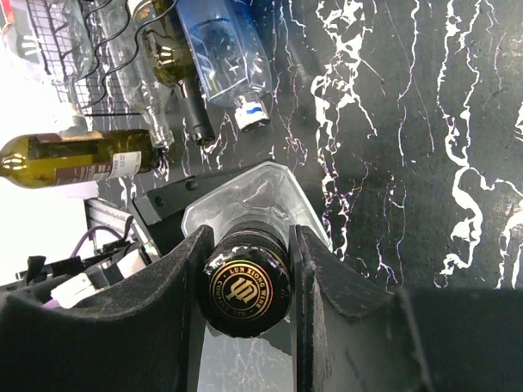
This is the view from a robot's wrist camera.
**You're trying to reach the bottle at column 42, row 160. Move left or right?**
left

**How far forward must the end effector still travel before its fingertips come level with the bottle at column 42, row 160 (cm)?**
26.2 centimeters

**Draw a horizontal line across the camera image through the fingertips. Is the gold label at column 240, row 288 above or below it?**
below

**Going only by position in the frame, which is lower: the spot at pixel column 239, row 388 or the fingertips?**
the spot at pixel column 239, row 388

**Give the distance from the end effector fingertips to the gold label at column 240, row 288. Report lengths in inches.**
1.5 inches

